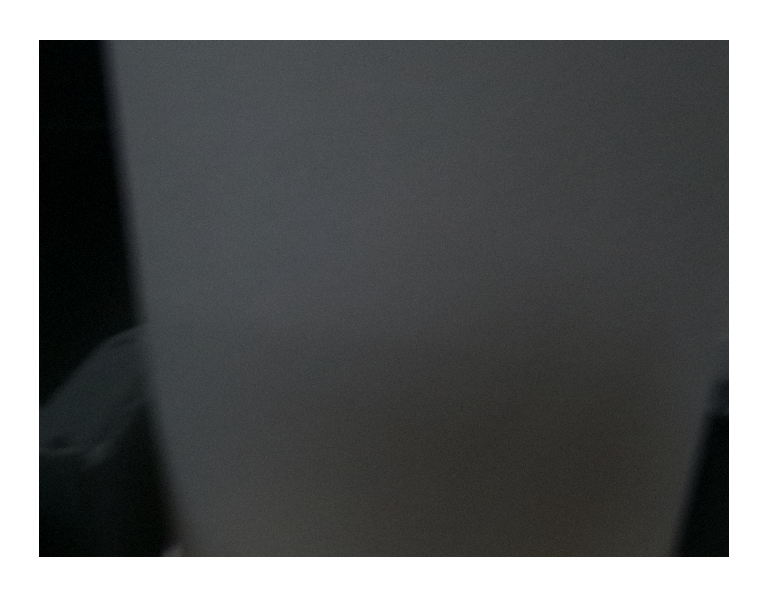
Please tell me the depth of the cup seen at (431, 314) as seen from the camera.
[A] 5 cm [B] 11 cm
A

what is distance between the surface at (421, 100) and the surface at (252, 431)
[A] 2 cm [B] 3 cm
B

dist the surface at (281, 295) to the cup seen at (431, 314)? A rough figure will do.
1 cm

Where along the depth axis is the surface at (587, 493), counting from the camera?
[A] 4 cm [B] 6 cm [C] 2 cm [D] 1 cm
B

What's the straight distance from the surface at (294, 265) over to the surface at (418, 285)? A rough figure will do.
1 cm

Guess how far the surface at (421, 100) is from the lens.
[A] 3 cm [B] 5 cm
B

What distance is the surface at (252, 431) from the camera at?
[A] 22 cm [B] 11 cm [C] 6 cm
C

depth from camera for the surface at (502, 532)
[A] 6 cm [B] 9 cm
A

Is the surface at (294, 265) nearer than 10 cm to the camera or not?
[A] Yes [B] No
A

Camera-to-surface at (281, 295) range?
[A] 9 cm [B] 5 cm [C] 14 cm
B

